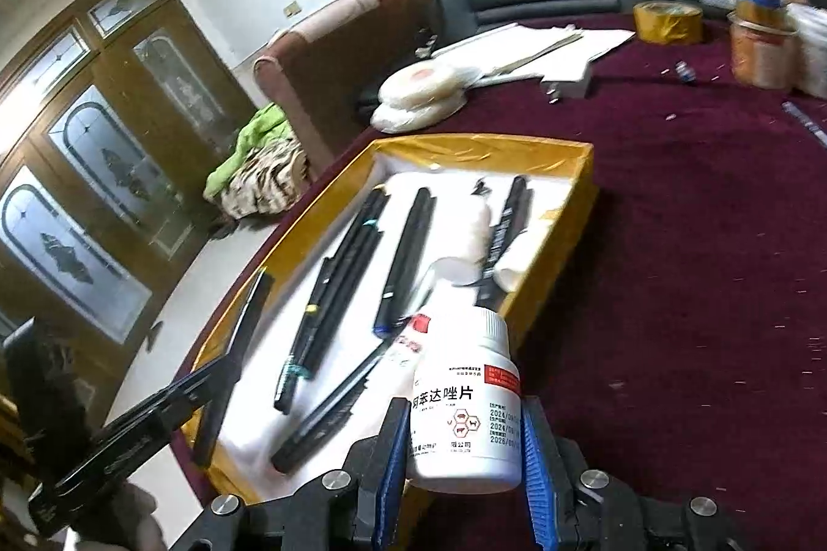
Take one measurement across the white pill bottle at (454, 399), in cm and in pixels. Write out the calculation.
Physical size ≈ 3.4 cm
Edge pixels: (409, 399), (521, 399)
Size in pixels = 521 − 409 = 112 px
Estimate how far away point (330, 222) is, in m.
0.335
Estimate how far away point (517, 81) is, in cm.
40.7
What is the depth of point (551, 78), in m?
0.339
